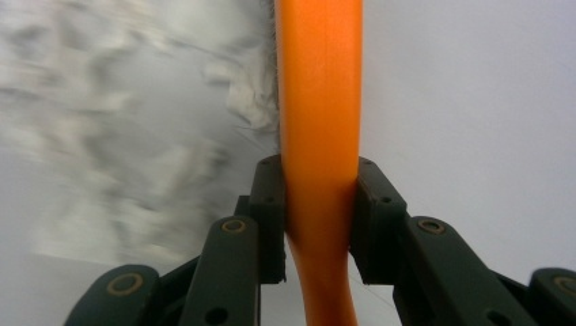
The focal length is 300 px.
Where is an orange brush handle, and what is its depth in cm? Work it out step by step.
Position in the image: (319, 122)
Opposite edges: (283, 163), (357, 163)
Size in the image = 357 - 283 = 74 px
True size ≈ 2.2 cm
Distance = focal length * true size / size in the image = 300 * 2.2 / 74 = 8.9 cm
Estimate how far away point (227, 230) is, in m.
0.070
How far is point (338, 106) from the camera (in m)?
0.080
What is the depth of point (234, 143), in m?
0.151
